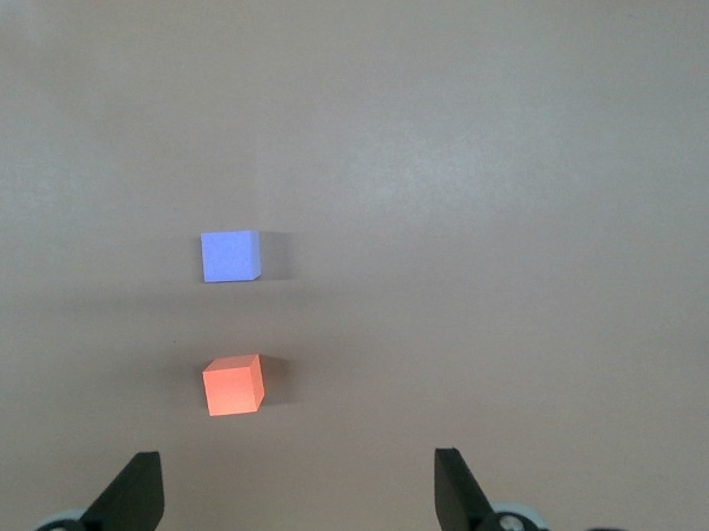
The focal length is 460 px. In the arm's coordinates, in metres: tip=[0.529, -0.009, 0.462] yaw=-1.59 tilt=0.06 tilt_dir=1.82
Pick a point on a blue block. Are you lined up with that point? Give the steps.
Blue block: at (228, 251)
Where the gripper would land: (338, 287)
Error right in the picture ≈ -0.128 m
Error up in the picture ≈ 0.053 m
Picture right, in the arm's axes = (cos(yaw), sin(yaw)) = (cos(-1.59), sin(-1.59)) = (-0.019, -1.000)
Picture up, in the arm's axes = (-sin(yaw), cos(yaw)) = (1.000, -0.019)
Move = error right × picture right + error up × picture up = -0.128 × (-0.019, -1.000) + 0.053 × (1.000, -0.019) = (0.055, 0.127) m
Goal = tip + move = (0.529, -0.009) + (0.055, 0.127) = (0.584, 0.118) m
Distance to move = √(0.055² + 0.127²) = 0.138 m
Lined up (within 0.02 m)? 0.138 ≥ 0.02, so no
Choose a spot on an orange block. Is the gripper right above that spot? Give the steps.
Orange block: at (234, 389)
Where the gripper would land: (338, 287)
Error right in the picture ≈ -0.130 m
Error up in the picture ≈ -0.122 m
Picture right, in the arm's axes = (cos(yaw), sin(yaw)) = (cos(-1.59), sin(-1.59)) = (-0.019, -1.000)
Picture up, in the arm's axes = (-sin(yaw), cos(yaw)) = (1.000, -0.019)
Move = error right × picture right + error up × picture up = -0.130 × (-0.019, -1.000) + (-0.122) × (1.000, -0.019) = (-0.120, 0.132) m
Goal = tip + move = (0.529, -0.009) + (-0.120, 0.132) = (0.409, 0.123) m
Distance to move = √((-0.120)² + 0.132²) = 0.178 m
Lined up (within 0.02 m)? 0.178 ≥ 0.02, so no
